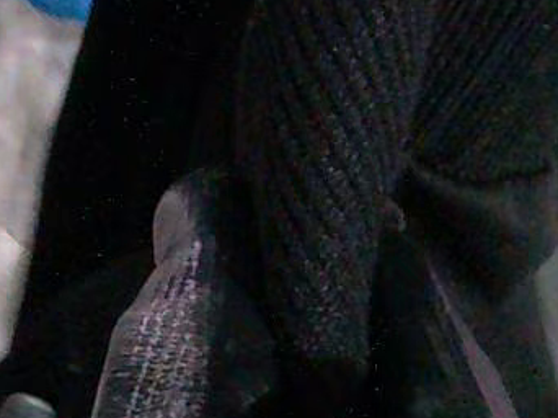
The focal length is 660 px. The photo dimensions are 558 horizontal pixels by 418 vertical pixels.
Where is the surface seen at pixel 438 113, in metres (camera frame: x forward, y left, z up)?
(0.088, -0.021, 0.013)

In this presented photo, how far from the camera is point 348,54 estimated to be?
60 millimetres

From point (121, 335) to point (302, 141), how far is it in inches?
0.99

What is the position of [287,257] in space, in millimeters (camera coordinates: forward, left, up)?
(62, -1, -4)

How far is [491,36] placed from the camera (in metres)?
0.078

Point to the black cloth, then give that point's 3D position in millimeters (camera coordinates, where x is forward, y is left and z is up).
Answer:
(346,190), at (62, -6, 2)

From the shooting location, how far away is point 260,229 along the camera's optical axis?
0.211 ft

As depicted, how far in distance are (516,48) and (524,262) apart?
0.137ft

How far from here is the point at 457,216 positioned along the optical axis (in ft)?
0.331

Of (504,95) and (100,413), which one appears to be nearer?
(100,413)

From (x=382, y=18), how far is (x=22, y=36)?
89.4 cm

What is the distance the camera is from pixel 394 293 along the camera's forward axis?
0.217ft

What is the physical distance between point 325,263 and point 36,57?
87.1 centimetres

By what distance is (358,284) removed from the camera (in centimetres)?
6.3

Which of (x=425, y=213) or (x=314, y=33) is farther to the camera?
(x=425, y=213)

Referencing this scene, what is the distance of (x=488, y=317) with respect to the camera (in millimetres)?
109

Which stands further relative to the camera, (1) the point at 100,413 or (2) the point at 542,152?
(2) the point at 542,152

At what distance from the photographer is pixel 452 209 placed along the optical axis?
0.100 meters
